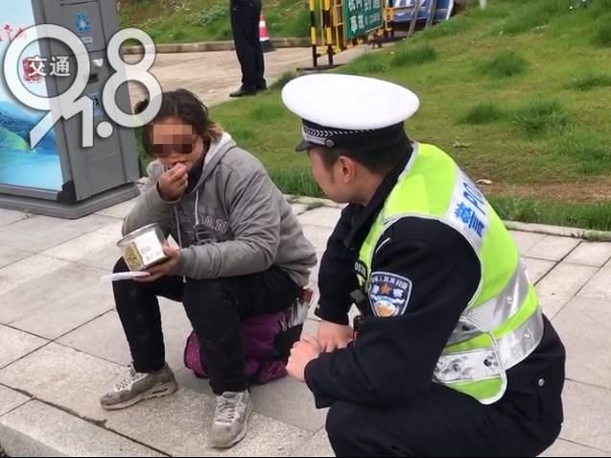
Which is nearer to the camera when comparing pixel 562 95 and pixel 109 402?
pixel 109 402

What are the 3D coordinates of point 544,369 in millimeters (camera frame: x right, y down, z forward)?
(533, 313, 1871)

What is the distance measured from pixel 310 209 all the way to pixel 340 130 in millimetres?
3335

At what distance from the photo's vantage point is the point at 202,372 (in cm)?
309

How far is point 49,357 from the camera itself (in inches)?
134

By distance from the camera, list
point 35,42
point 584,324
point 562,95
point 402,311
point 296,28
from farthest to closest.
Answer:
point 296,28
point 562,95
point 35,42
point 584,324
point 402,311

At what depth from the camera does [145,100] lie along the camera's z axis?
10.5ft

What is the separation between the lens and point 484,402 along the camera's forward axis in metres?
1.81

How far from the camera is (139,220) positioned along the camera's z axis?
9.19 ft

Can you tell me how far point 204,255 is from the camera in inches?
100

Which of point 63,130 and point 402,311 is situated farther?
point 63,130

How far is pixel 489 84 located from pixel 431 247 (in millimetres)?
6872

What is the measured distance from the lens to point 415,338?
1.65m

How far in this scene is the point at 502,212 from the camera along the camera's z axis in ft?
15.2

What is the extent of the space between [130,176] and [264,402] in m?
3.17

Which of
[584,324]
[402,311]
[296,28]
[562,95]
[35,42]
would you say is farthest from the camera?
[296,28]

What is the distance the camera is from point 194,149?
271 centimetres

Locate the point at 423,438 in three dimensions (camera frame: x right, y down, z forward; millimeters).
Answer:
(251, 445, 1783)

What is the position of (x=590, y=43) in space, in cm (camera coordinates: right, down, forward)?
(310, -202, 912)

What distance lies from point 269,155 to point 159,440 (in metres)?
4.18

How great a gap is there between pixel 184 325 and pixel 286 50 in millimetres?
10865

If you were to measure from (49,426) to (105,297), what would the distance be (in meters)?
1.16

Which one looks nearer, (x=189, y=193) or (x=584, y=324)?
(x=189, y=193)
